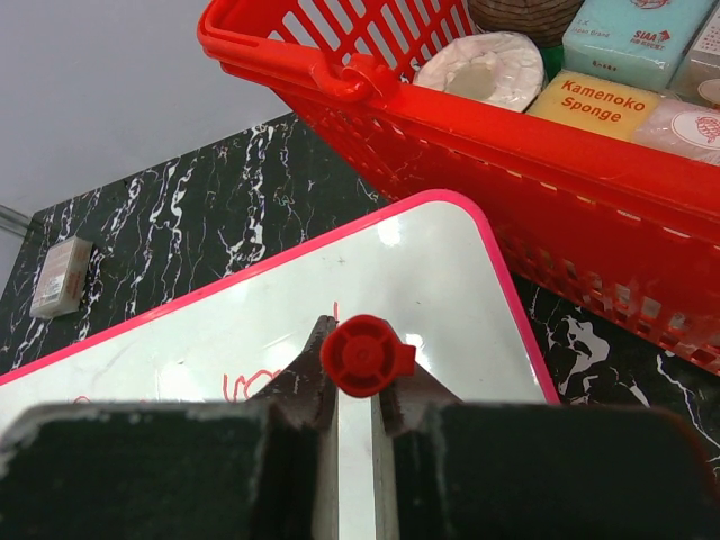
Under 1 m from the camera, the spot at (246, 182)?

Yes.

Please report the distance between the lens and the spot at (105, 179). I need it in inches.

The depth is 27.9 in.

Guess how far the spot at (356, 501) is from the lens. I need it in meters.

0.241 m.

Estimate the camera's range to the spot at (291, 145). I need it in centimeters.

Approximately 55.3 cm.

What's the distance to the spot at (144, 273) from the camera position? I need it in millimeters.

Around 580 mm.

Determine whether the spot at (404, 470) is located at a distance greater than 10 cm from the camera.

No.

